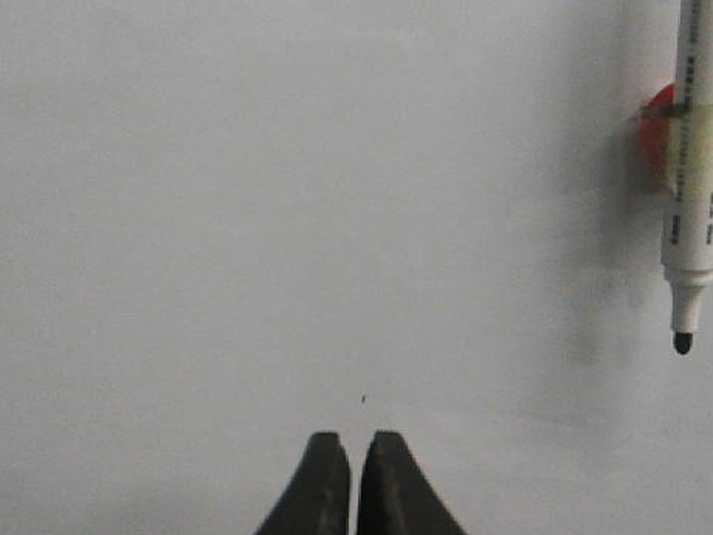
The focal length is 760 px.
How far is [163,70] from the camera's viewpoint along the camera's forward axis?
23.1 centimetres

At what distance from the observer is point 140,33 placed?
0.229 metres

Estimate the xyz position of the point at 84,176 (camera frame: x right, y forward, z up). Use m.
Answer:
(-0.085, 0.239, 0.028)

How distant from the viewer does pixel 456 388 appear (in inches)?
10.00

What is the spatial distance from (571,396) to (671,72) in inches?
4.19

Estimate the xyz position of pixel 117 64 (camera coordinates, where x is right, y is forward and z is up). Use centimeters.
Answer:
(-7.2, 23.1, 6.1)

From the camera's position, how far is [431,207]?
0.240 metres

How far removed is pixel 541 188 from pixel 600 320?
4.8 centimetres

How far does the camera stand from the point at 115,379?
0.837 feet

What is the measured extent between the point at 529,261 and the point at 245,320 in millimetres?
94

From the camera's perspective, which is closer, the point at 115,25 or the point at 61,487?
the point at 115,25

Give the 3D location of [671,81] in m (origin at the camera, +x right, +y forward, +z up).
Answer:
(0.094, 0.230, 0.056)

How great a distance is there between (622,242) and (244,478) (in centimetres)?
14.8

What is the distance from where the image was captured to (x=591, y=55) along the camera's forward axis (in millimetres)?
229

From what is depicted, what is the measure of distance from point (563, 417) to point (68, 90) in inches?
7.43

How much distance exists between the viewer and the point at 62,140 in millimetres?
237

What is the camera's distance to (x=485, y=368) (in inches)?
9.93

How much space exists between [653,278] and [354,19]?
0.405 ft

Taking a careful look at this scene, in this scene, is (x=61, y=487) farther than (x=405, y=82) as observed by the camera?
Yes

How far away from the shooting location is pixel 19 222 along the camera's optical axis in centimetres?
24.3
